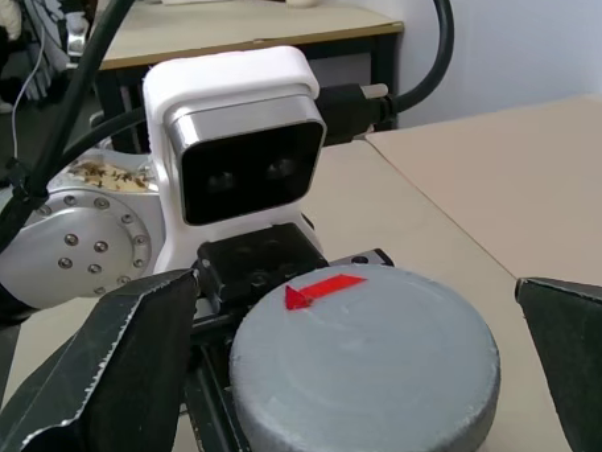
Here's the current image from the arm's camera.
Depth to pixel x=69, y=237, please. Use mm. 215 mm
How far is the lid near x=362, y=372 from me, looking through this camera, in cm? 8.9 cm
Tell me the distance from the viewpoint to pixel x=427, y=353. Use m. 0.092 m
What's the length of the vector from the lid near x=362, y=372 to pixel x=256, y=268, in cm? 7.7 cm
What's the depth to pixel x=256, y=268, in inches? 6.4 in
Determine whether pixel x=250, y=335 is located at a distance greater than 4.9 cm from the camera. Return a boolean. true
